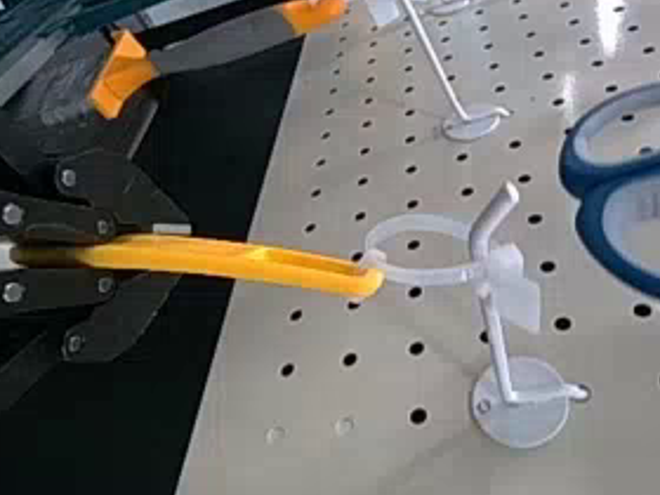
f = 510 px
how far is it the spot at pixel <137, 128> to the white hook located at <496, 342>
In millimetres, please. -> 540 millimeters
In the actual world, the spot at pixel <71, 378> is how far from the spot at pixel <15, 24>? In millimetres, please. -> 301 millimeters
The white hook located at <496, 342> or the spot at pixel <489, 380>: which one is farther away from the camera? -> The spot at pixel <489, 380>
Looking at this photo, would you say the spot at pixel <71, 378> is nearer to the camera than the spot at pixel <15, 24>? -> Yes
